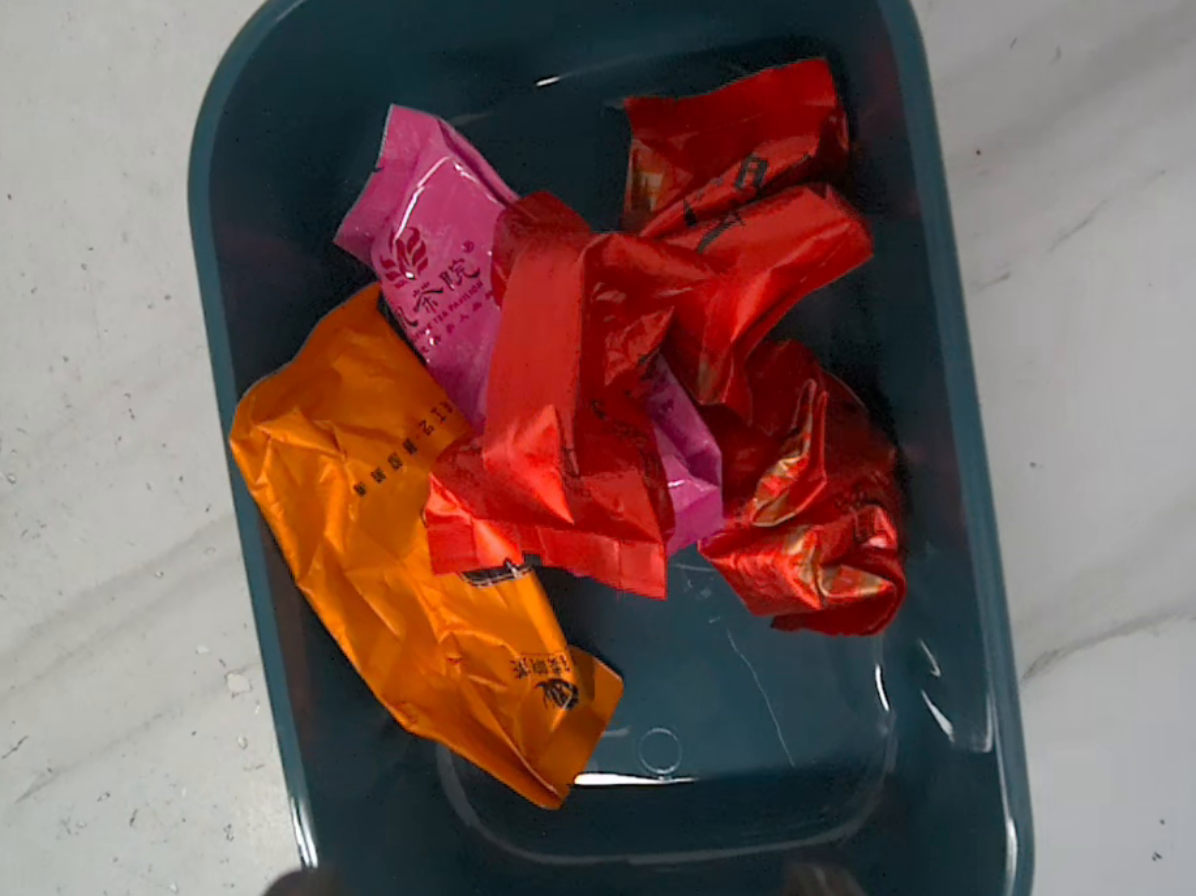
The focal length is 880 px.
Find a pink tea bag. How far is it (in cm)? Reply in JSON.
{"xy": [433, 198], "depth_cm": 21.6}
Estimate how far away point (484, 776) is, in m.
0.263
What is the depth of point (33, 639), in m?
0.292
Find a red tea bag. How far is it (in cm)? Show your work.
Position in the image: (807, 545)
Edge pixels: (724, 487), (899, 487)
Span in pixels = 899 − 724 = 175 px
Real span ≈ 4.0 cm
Distance from the camera = focal length × real span ÷ span in pixels = 880 × 4.0 ÷ 175 = 20.1 cm
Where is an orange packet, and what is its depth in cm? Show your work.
Position in the image: (459, 650)
Edge pixels: (294, 357), (560, 801)
Span in pixels = √((560 − 294)² + (801 − 357)²) = 518 px
Real span ≈ 12.2 cm
Distance from the camera = focal length × real span ÷ span in pixels = 880 × 12.2 ÷ 518 = 20.7 cm
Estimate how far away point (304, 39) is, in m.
0.202
